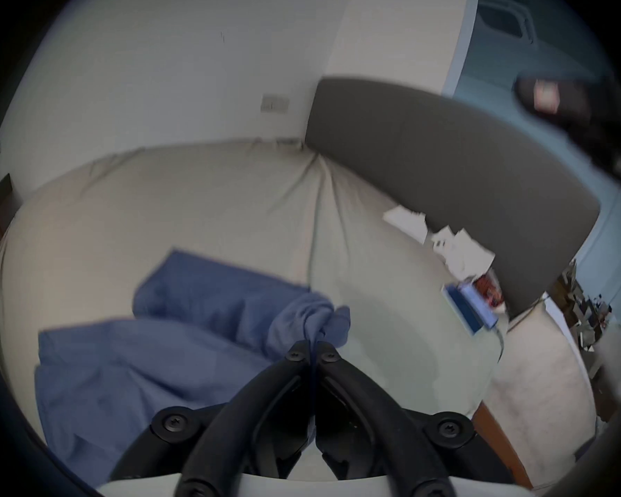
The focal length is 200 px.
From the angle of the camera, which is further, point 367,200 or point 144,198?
point 367,200

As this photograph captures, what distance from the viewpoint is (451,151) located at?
0.492 m

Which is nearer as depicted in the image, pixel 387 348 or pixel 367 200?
pixel 387 348

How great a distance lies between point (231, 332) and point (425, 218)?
705 mm

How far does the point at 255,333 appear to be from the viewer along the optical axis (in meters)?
0.239

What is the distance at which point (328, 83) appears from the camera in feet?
2.950

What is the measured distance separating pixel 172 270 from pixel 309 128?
3.971 ft

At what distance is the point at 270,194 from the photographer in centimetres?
57.4

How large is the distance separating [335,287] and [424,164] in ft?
1.871

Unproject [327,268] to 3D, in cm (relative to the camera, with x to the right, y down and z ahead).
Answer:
(3.3, 4.1, 39.3)

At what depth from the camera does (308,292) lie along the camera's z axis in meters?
0.330

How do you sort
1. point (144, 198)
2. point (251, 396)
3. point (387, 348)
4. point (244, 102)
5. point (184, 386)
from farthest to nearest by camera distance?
point (244, 102) → point (144, 198) → point (387, 348) → point (184, 386) → point (251, 396)

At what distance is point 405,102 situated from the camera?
22.54 inches

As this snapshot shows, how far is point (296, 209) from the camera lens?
53.6 centimetres

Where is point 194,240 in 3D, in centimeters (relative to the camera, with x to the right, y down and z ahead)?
(-24.1, -1.9, 36.9)

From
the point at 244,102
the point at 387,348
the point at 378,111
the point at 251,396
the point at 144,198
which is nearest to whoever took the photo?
the point at 251,396

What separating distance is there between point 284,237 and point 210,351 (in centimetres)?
28.7

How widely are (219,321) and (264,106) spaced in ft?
4.003

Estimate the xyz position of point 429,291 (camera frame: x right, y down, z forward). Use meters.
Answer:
(0.281, 0.099, 0.407)

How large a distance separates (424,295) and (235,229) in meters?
0.452

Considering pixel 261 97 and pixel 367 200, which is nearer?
pixel 367 200

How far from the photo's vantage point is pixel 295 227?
0.474 metres

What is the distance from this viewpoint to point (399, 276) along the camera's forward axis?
1.387 ft
